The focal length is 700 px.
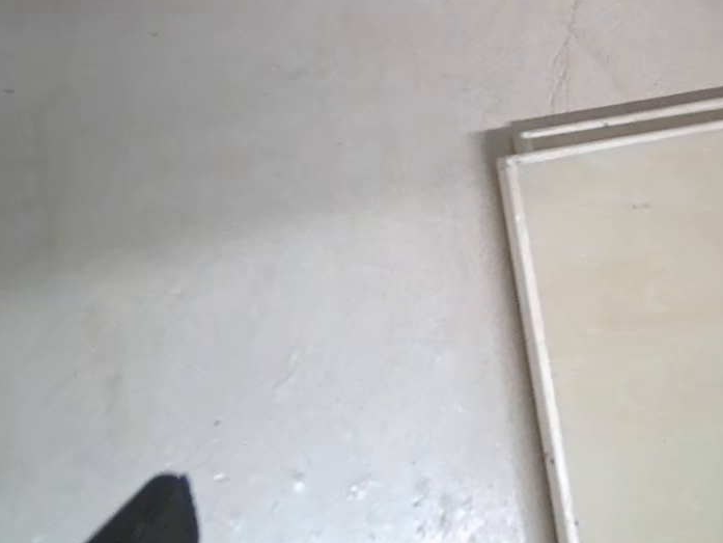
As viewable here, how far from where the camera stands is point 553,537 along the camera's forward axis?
25.0 centimetres

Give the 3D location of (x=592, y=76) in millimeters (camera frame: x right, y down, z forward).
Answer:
(89, -70, 251)

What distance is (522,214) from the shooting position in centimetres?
24.0

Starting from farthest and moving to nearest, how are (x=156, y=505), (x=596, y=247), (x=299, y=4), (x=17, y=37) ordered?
(x=596, y=247) → (x=299, y=4) → (x=17, y=37) → (x=156, y=505)

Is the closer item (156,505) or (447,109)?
(156,505)

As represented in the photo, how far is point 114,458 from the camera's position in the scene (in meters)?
0.21

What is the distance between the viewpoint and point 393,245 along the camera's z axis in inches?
9.08

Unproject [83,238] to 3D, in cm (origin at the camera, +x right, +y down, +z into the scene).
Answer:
(-7.3, -1.1, 20.6)

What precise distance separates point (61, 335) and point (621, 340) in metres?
0.18

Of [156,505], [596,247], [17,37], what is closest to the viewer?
[156,505]

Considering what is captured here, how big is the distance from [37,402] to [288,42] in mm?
113

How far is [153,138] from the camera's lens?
0.21m

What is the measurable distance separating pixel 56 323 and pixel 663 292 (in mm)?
201

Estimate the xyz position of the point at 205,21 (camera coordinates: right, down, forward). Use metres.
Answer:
(-0.046, -0.072, 0.212)

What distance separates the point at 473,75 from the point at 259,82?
73mm

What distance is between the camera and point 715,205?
267 mm

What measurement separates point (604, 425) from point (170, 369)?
145 mm

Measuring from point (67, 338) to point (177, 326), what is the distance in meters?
0.03

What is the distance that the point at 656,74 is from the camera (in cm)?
26.0

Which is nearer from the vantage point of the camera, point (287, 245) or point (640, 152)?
point (287, 245)

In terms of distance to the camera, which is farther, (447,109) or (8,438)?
(447,109)

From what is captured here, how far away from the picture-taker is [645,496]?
258mm

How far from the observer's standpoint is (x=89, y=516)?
0.21 m
